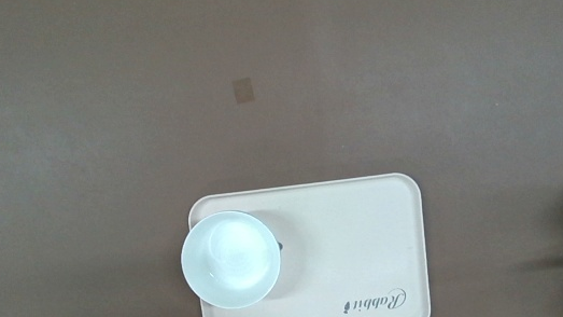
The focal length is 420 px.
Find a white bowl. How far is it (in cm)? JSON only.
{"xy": [231, 252], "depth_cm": 54.3}
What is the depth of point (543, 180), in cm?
55.5
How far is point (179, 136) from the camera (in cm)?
54.2
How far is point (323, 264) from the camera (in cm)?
56.1
